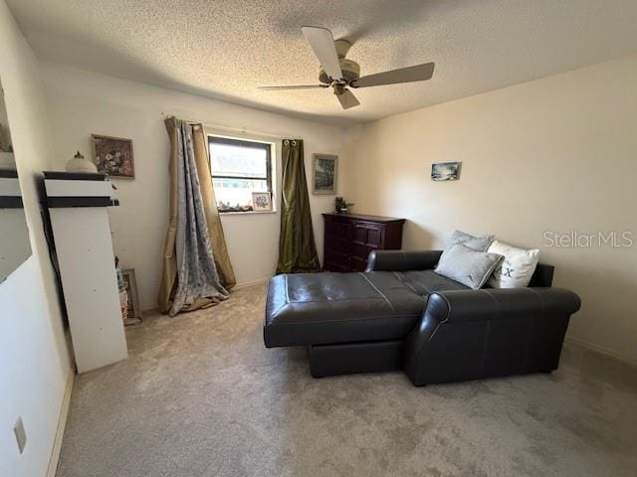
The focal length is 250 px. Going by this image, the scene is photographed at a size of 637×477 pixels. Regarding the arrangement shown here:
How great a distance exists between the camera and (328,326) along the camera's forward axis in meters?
1.61

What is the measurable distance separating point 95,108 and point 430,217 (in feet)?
11.7

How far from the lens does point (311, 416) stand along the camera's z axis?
1397 mm

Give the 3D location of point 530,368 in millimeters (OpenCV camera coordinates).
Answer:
(1439, 880, 1692)

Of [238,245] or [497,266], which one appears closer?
[497,266]

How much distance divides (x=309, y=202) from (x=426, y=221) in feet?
5.34

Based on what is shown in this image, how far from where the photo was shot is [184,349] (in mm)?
1996

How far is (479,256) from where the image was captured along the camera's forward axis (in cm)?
210

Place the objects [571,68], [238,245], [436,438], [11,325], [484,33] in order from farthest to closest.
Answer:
[238,245], [571,68], [484,33], [436,438], [11,325]

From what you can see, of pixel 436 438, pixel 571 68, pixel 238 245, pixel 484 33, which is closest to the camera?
pixel 436 438

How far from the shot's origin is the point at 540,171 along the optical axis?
222 cm

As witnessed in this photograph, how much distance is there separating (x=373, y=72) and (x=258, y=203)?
80.0 inches

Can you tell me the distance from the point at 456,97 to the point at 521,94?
574mm

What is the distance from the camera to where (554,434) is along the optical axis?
1308mm

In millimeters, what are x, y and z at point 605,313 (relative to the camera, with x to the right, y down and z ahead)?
(2303, 603, 2004)

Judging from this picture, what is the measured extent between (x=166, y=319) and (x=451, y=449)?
249 centimetres

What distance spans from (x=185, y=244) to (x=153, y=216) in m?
0.42

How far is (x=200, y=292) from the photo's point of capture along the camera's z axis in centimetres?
277

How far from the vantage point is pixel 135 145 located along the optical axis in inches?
95.4

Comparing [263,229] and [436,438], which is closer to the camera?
[436,438]

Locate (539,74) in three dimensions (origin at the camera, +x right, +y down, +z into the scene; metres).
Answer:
(1.85, -1.37, 2.08)

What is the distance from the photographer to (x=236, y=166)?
3227mm

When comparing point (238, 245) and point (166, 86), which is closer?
point (166, 86)
